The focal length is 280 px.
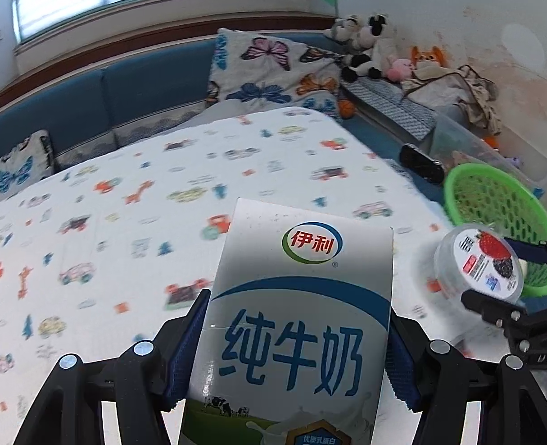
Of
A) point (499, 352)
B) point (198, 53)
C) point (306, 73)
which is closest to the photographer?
point (499, 352)

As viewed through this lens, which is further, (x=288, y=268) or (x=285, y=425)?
(x=288, y=268)

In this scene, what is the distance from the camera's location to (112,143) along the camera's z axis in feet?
3.424

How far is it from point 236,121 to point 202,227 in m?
0.271

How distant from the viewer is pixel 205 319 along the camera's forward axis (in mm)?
87

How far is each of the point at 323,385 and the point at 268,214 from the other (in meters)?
0.063

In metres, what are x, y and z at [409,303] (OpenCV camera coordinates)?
(0.134, 0.081, 0.244)

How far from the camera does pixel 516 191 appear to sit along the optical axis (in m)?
0.381

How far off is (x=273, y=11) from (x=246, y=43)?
0.925 m

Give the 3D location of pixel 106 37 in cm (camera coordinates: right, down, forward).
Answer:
(-105.4, -113.6, 119.9)

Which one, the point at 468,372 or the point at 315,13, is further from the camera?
the point at 315,13

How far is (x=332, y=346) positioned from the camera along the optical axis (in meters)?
0.080

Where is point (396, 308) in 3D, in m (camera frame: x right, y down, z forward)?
(0.119, 0.084, 0.241)

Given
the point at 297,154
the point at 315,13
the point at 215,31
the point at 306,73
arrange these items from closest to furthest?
the point at 297,154, the point at 306,73, the point at 215,31, the point at 315,13

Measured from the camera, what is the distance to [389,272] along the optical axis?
0.308ft

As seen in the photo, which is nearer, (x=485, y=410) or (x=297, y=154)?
(x=485, y=410)

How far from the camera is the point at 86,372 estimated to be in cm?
6.6

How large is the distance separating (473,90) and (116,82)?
4.539ft

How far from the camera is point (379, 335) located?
3.25 inches

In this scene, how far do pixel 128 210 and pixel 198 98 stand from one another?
0.922m

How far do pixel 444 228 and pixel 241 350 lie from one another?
32.4 cm

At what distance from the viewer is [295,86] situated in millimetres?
1066

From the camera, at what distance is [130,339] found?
0.217 m
